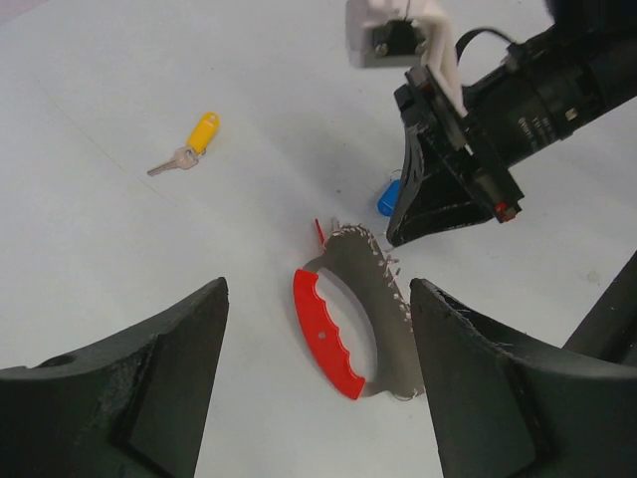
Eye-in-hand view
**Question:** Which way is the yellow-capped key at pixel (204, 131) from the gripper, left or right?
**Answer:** left

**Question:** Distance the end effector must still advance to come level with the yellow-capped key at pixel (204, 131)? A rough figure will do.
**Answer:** around 26 cm

